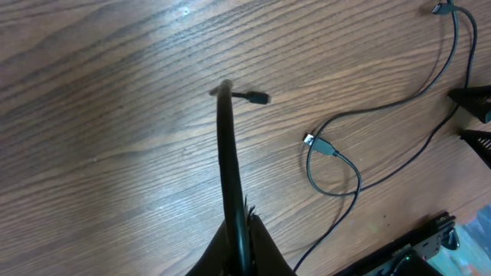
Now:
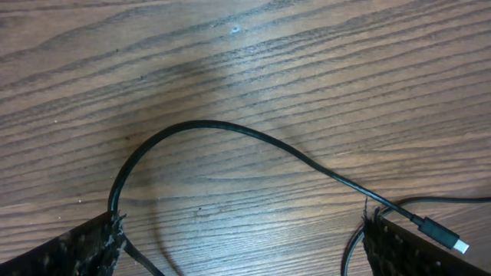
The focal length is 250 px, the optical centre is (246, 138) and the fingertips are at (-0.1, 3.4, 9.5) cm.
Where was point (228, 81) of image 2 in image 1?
[188, 52]
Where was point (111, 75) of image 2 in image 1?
[98, 61]
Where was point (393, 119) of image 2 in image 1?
[309, 62]
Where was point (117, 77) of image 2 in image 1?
[103, 63]
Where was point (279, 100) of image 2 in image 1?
[227, 60]
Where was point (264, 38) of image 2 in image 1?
[208, 16]
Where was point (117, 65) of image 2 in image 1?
[101, 53]
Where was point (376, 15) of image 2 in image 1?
out of view
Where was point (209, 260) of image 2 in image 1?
[198, 184]
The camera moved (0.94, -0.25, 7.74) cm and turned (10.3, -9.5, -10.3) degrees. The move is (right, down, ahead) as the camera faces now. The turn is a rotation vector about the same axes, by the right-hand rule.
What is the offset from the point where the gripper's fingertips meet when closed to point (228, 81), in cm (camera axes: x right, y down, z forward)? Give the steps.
In image 1: (188, 52)
Lens distortion: small, but the shift is too small to rely on once the turn is undone
Estimated depth: about 17.4 cm
Right of the camera = (x - centre x) * depth / focal length = (228 - 246) * 17.4 / 250 = -1.3 cm
Down from the camera = (y - centre y) * depth / focal length = (81 - 138) * 17.4 / 250 = -4.0 cm
Offset = (right, down, depth) - fingertips = (-1.3, -4.0, 17.4) - (-0.1, 3.4, 9.5) = (-1.2, -7.4, 7.9) cm
Would closing now pinch that exact spot? no
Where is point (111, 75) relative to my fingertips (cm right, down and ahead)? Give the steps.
In image 1: (98, 61)
Lens distortion: small
Corrected for the turn = (98, 61) rotated by (-10.3, 9.5, 10.3) degrees = (164, 93)
Disparity in x = 164 - 111 = 53 px
Pixels from centre = 164 - 246 = -82 px
Depth = (focal length * move right - pixels from centre * move ahead) / disparity = (250 * 0.94 - (-82) * 7.74) / 53 = (235 - (-634.68)) / 53 = 869.68 / 53 = 16.4 cm
Right of the camera = (x - centre x) * depth / focal length = (111 - 246) * 16.4 / 250 = -8.9 cm
Down from the camera = (y - centre y) * depth / focal length = (75 - 138) * 16.4 / 250 = -4.1 cm
Offset = (right, down, depth) - fingertips = (-8.9, -4.1, 16.4) - (-0.1, 3.4, 9.5) = (-8.8, -7.5, 6.9) cm
Would closing now pinch that exact spot? no
